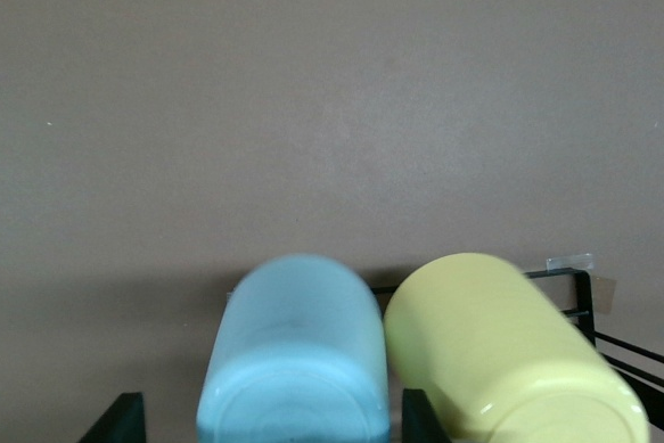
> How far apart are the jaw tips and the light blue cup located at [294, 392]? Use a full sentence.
Distance from the claw tips to the light blue cup located at [294, 392] is estimated at 3.7 cm.
